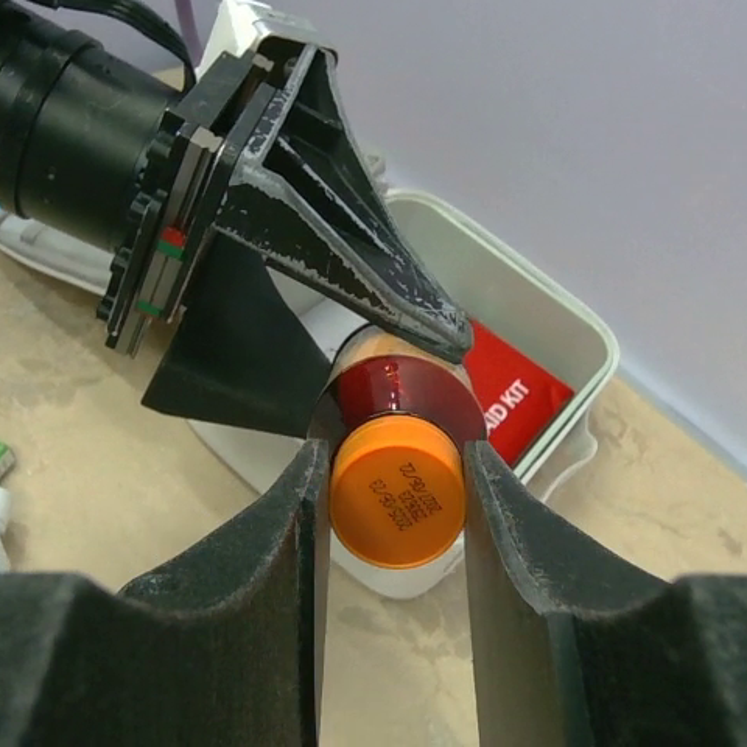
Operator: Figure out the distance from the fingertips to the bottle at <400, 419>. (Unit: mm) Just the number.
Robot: 12
